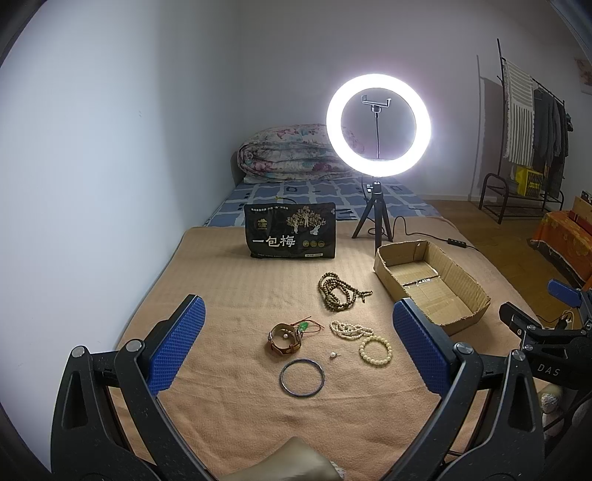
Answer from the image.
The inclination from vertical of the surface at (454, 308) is 87 degrees.
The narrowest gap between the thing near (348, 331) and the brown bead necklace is 3.6 centimetres.
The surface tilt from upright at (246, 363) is 90 degrees.
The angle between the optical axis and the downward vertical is 60 degrees.
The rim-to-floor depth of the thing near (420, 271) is 5.8 centimetres.
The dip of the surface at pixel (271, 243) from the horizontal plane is 75 degrees.
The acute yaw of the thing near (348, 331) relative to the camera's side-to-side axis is 15 degrees.
